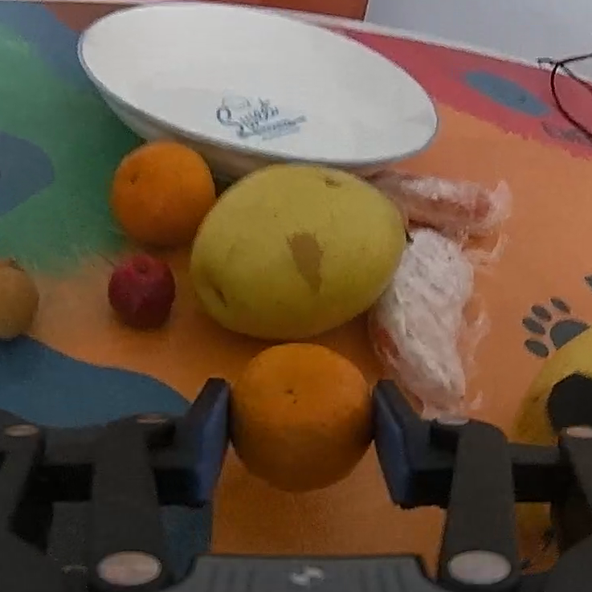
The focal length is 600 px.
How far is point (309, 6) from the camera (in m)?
0.727
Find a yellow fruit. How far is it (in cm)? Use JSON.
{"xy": [296, 247], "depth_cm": 18.2}
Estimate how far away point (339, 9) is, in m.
0.722
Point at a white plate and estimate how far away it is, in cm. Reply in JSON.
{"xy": [255, 87], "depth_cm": 36.4}
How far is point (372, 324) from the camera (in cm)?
22.0
